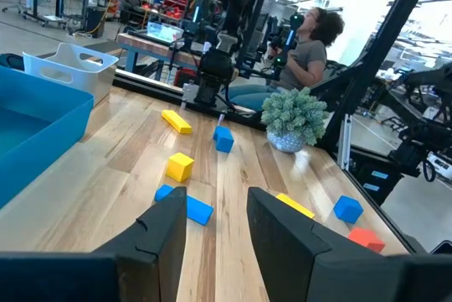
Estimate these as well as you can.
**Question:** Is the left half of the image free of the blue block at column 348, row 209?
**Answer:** yes

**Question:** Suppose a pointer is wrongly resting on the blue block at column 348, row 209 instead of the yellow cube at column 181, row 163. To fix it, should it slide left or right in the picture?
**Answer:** left

